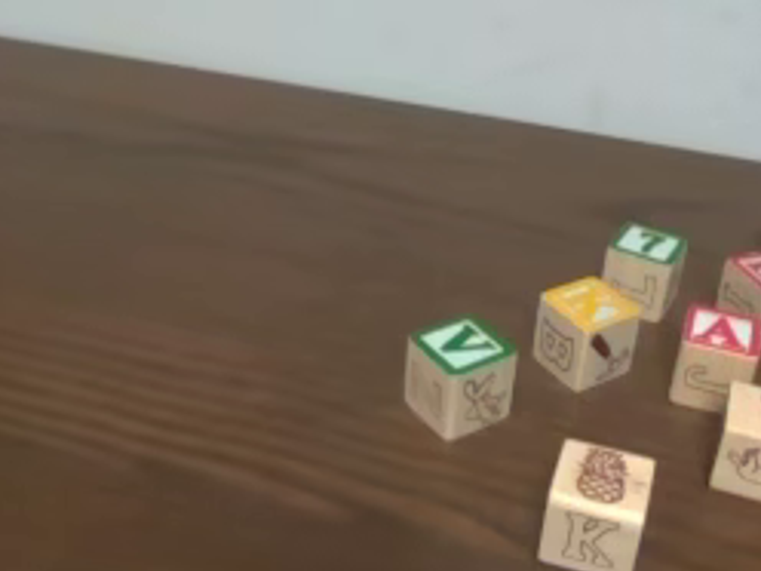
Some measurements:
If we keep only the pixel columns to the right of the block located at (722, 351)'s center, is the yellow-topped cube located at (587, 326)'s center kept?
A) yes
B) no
B
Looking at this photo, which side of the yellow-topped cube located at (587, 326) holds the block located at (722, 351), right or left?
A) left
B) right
B
